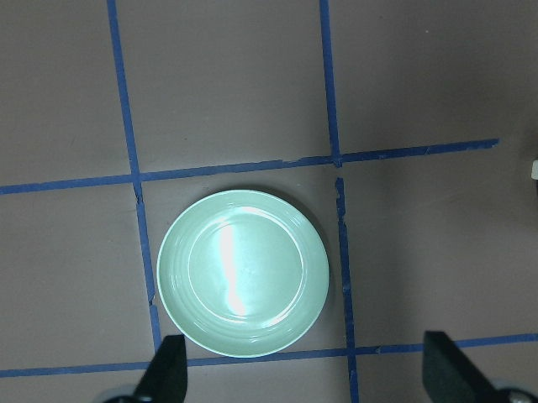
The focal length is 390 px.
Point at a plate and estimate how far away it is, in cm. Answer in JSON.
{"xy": [245, 273], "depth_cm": 47.9}
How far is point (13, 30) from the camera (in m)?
0.455
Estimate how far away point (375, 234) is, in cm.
47.1
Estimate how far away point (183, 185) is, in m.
0.472
